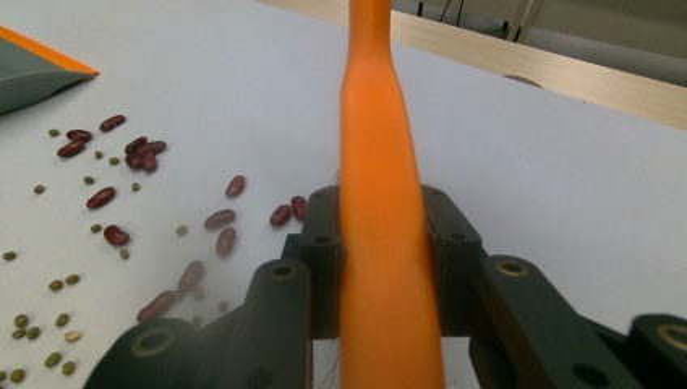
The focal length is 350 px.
- depth order the spot at (29, 188) vs the orange brush at (376, 122) - farther: the spot at (29, 188)
- front-most of the spot at (610, 252), the spot at (459, 240): the spot at (459, 240)
- the spot at (38, 206)/the spot at (18, 28) closer to camera: the spot at (38, 206)
- real distance the spot at (459, 240) to the spot at (18, 28): 17 inches
- estimated depth of the spot at (331, 31): 13 inches
- the spot at (554, 78) distance to camera: 12 inches
- Euclidean the spot at (610, 252)–the orange brush at (376, 122): 7 inches
